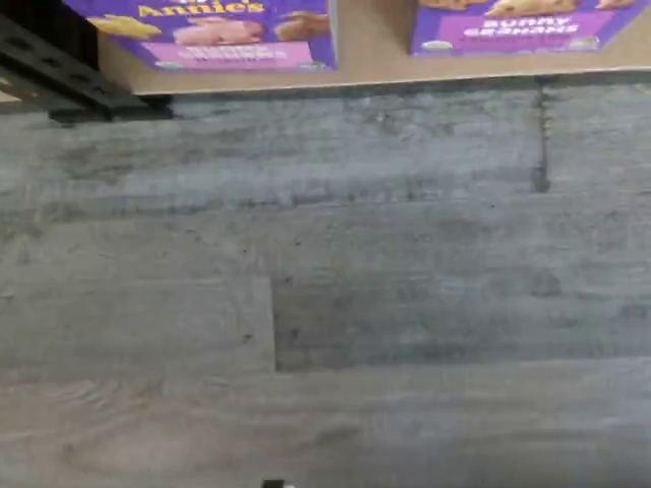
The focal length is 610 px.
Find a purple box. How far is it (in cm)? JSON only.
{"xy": [173, 35], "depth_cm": 36.8}
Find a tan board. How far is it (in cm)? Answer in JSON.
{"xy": [373, 25], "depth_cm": 46.2}
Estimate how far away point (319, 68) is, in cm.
45.4
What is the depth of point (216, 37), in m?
0.370
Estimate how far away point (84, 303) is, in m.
0.550
